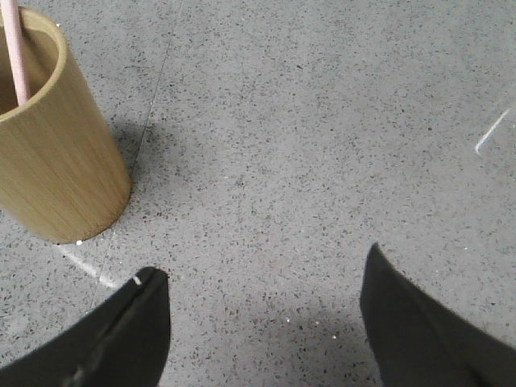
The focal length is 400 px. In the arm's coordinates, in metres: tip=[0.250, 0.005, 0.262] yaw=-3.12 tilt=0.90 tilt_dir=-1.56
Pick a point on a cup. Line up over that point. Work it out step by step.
Cup: pixel (65, 181)
Spot straight below the gripper: (261, 362)
Error right in the image ≈ -0.107 m
Error up in the image ≈ 0.083 m
Image right, in the arm's axes = (cos(yaw), sin(yaw)) = (cos(-3.12), sin(-3.12)) = (-1.000, -0.022)
Image up, in the arm's axes = (-sin(yaw), cos(yaw)) = (0.022, -1.000)
Move = error right · image right + error up · image up = -0.107 · (-1.000, -0.022) + 0.083 · (0.022, -1.000) = (0.109, -0.081) m
Target = tip + move = (0.250, 0.005) + (0.109, -0.081) = (0.359, -0.076) m
Length of the move = √(0.109² + (-0.081)²) = 0.136 m
Already lined up (within 0.02 m)? 0.136 ≥ 0.02, so no
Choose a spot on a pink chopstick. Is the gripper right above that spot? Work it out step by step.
Pink chopstick: pixel (17, 60)
Spot straight below the gripper: (261, 362)
Error right in the image ≈ -0.128 m
Error up in the image ≈ 0.134 m
Image right, in the arm's axes = (cos(yaw), sin(yaw)) = (cos(-3.12), sin(-3.12)) = (-1.000, -0.022)
Image up, in the arm's axes = (-sin(yaw), cos(yaw)) = (0.022, -1.000)
Move = error right · image right + error up · image up = -0.128 · (-1.000, -0.022) + 0.134 · (0.022, -1.000) = (0.131, -0.131) m
Target = tip + move = (0.250, 0.005) + (0.131, -0.131) = (0.381, -0.126) m
Length of the move = √(0.131² + (-0.131)²) = 0.185 m
Lined up (within 0.02 m)? 0.185 ≥ 0.02, so no
